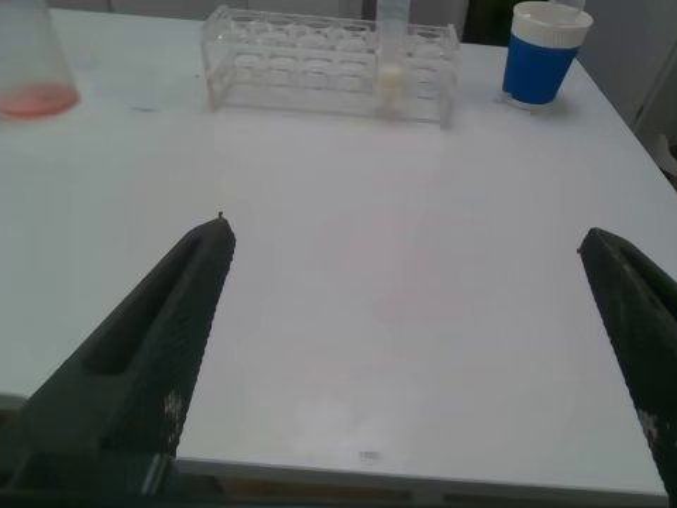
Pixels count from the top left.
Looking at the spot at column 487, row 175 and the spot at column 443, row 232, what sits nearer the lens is the spot at column 443, row 232.
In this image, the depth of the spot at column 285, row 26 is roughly 18.2 inches.
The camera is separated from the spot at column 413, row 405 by 9.3 inches.
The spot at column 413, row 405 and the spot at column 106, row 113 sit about 15.7 inches from each other.
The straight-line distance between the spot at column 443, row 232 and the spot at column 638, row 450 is 7.1 inches.
